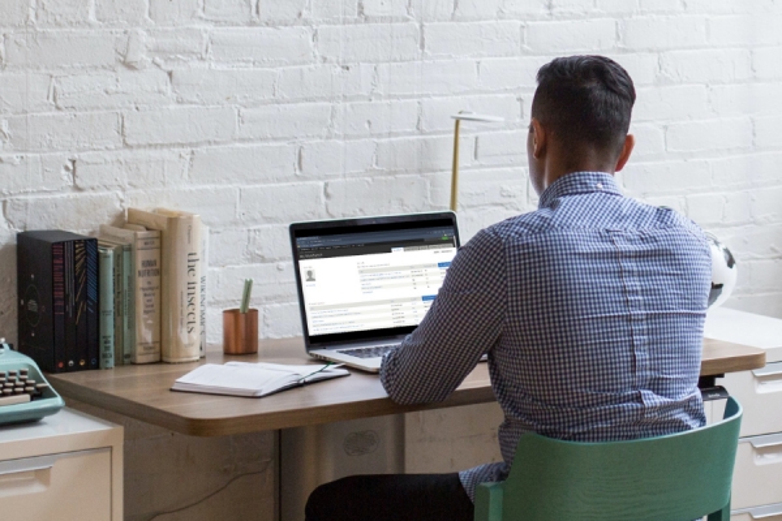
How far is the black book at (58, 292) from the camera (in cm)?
341.6
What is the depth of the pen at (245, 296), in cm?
374.2
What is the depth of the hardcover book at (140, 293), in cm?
355.6
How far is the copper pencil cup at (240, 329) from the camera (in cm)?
376.6
